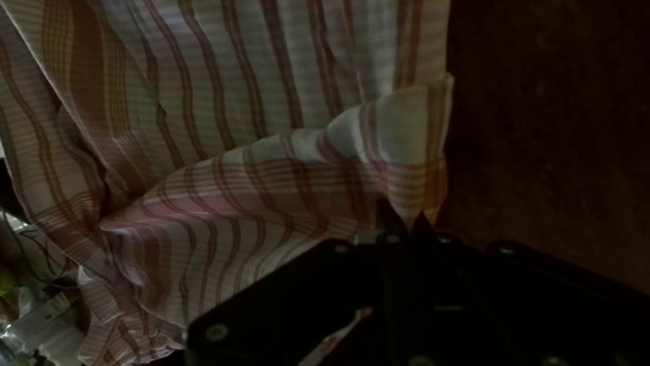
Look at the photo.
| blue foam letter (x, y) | can't see any blue foam letter |
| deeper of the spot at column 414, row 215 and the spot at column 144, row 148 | the spot at column 144, row 148 |
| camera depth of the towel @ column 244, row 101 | 22 cm |
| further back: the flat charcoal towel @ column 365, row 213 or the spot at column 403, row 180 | not in frame |
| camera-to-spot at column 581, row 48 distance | 14 cm |
